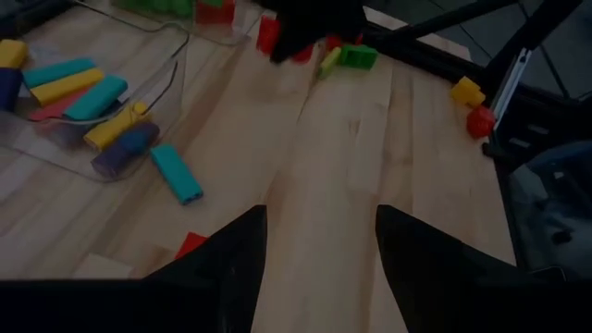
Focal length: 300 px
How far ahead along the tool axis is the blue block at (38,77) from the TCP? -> approx. 0.263m
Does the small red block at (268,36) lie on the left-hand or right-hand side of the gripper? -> left
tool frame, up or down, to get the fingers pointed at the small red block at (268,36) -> up
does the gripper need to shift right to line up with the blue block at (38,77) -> no
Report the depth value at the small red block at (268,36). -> approx. 0.322m
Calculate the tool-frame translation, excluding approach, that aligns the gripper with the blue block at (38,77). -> 0.313m left; 0.038m up
